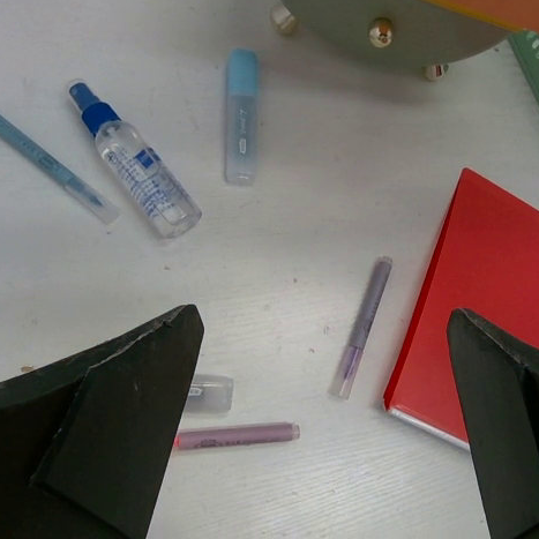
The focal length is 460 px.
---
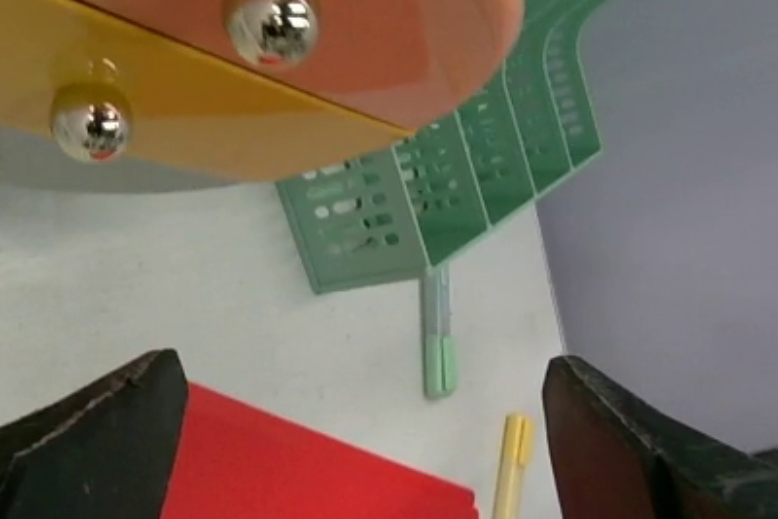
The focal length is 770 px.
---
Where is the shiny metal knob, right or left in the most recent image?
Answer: left
